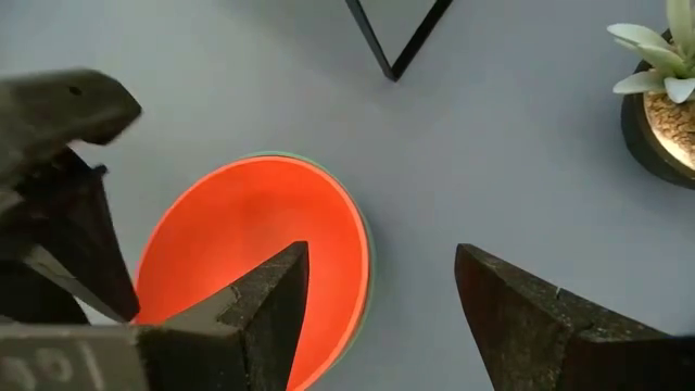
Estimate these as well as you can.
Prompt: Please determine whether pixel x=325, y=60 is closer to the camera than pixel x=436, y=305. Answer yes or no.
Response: no

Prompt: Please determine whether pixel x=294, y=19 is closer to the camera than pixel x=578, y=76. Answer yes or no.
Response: no

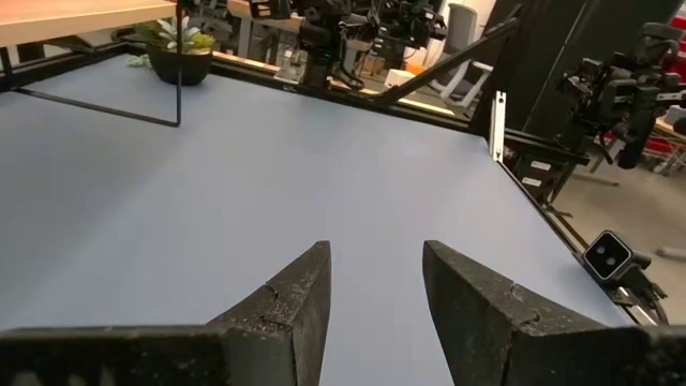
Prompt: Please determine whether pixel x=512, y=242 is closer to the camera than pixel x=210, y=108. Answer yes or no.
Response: yes

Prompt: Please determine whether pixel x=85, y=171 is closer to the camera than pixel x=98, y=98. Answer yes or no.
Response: yes

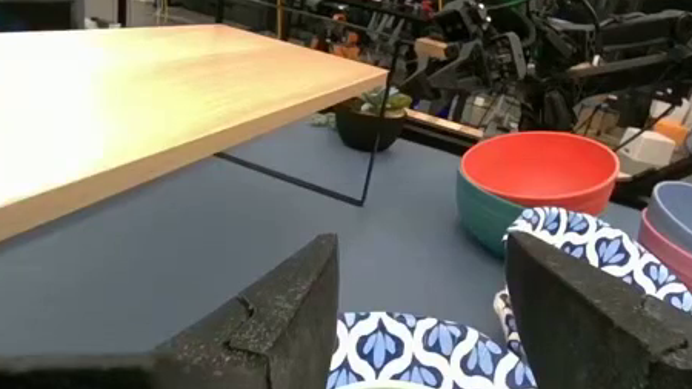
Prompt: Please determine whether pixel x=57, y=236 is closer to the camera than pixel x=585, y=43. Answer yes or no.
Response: yes

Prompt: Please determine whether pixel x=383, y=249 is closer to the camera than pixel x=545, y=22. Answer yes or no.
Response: yes

